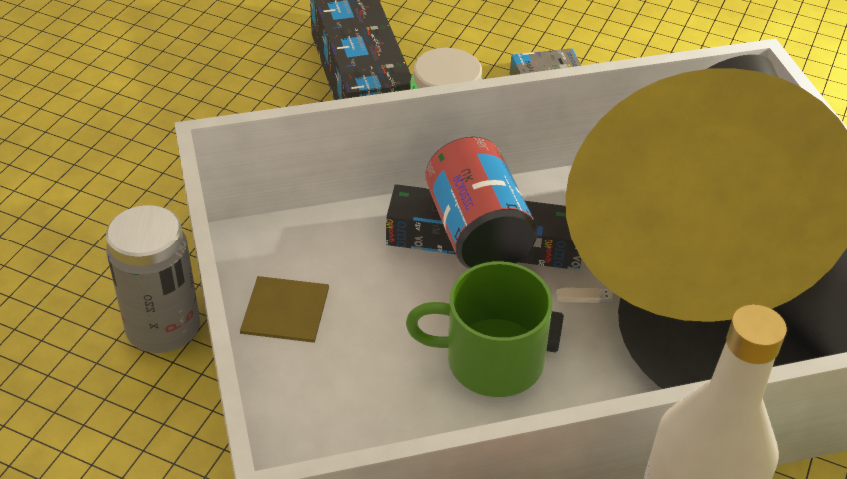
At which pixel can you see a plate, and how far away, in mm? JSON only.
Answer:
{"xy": [711, 194], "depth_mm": 1006}

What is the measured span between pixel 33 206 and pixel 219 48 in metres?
0.307

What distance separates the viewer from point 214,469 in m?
0.934

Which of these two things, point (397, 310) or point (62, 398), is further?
point (397, 310)

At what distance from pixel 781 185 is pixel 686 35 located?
0.436m

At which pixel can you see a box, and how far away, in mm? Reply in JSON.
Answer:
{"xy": [357, 48], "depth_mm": 1232}

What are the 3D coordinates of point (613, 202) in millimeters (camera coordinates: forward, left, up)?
(1027, -168, 33)

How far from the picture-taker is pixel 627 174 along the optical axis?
1038 mm

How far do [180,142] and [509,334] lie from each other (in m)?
0.338

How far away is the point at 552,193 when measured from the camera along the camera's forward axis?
117.3 cm

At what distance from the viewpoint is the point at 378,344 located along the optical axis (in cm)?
102.7

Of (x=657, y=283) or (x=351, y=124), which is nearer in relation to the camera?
(x=657, y=283)

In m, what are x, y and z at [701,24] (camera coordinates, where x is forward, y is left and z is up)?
(1.397, -0.334, 0.258)

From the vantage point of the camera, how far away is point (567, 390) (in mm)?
996

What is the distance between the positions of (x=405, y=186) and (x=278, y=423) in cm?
27.3

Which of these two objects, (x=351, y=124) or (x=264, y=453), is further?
(x=351, y=124)

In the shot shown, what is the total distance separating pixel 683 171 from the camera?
1.025 m

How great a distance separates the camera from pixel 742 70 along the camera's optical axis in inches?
40.99

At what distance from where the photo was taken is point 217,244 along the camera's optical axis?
1109mm
